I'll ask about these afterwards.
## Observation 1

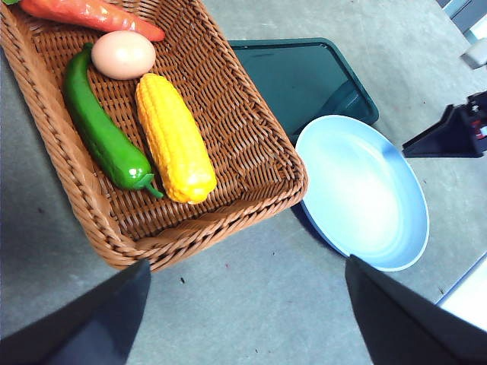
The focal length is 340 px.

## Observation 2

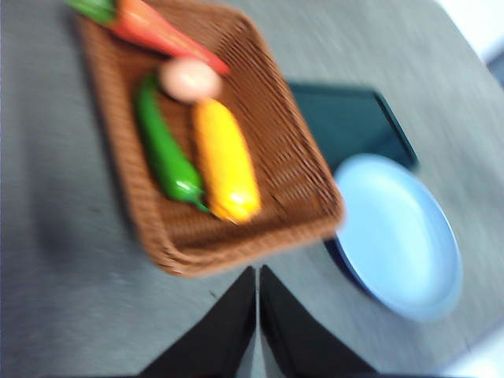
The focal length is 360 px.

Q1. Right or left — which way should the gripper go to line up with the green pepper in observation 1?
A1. Left

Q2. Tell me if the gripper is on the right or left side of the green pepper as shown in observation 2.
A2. Right

